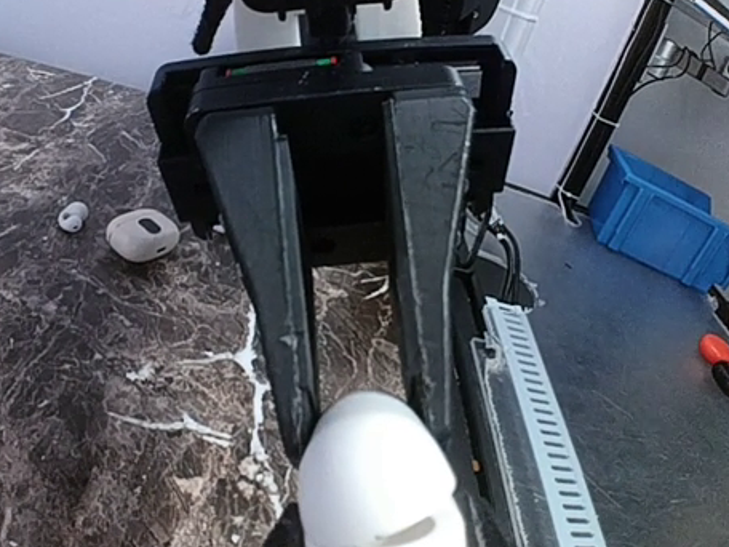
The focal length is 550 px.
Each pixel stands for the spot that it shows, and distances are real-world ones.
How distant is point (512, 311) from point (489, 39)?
386mm

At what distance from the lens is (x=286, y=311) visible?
0.352 ft

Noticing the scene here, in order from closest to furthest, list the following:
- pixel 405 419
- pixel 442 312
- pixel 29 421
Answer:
1. pixel 405 419
2. pixel 442 312
3. pixel 29 421

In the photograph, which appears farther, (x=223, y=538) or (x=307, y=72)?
(x=223, y=538)

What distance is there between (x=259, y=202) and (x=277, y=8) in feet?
0.135

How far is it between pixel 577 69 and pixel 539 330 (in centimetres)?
43.6

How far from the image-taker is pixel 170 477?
0.839 feet

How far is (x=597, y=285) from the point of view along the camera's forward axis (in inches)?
24.04

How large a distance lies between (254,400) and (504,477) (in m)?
0.163

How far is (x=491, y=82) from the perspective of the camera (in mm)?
142

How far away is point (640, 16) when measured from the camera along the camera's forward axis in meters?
0.653

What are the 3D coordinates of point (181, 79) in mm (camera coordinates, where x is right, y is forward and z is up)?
(-50, 137, 52)

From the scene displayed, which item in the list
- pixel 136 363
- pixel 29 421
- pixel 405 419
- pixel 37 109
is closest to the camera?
pixel 405 419

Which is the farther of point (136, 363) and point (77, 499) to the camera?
point (136, 363)

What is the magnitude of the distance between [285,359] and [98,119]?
0.550m

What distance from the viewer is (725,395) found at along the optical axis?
19.51 inches

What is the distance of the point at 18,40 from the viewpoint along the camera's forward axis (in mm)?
675

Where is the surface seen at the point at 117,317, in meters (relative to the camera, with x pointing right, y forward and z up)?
(-0.160, 0.331, -0.030)

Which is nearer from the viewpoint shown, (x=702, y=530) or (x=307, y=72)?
(x=307, y=72)

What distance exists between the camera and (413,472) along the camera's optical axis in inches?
3.05

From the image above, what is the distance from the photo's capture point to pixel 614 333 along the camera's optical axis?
53.1 centimetres

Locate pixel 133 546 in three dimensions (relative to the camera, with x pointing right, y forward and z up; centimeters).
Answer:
(-10.6, 21.7, -12.7)

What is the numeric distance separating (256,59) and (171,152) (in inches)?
1.42
